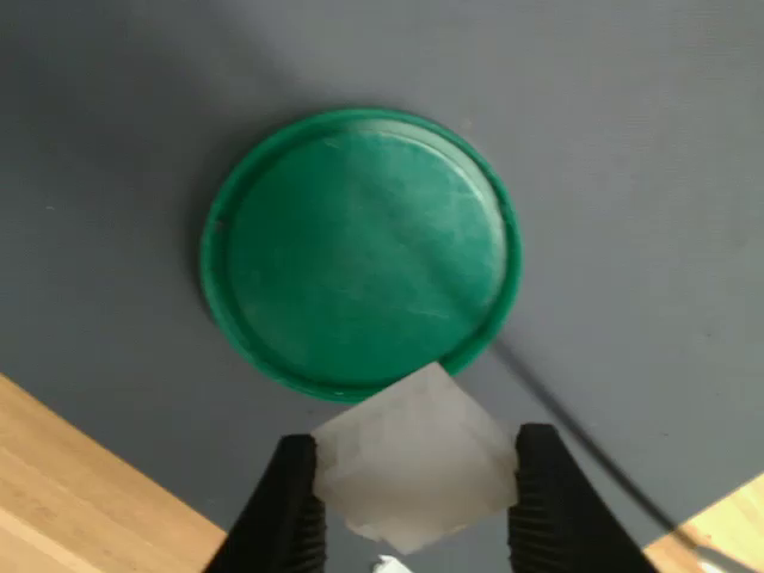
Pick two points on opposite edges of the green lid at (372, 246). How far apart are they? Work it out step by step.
True size ≈ 8.6 cm
Edges: (207, 297), (510, 205)
Size in the image = √((510 - 207)² + (297 - 205)²) = 317 px
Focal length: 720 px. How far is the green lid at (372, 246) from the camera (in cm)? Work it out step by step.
Depth = focal length × true size / size in the image = 720 × 8.6 / 317 = 19.5 cm
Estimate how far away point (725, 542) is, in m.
0.27
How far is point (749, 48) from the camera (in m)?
0.19
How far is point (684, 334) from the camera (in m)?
0.23
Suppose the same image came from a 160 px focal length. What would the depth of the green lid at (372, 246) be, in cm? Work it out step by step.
Depth = focal length × true size / size in the image = 160 × 8.6 / 317 = 4.3 cm
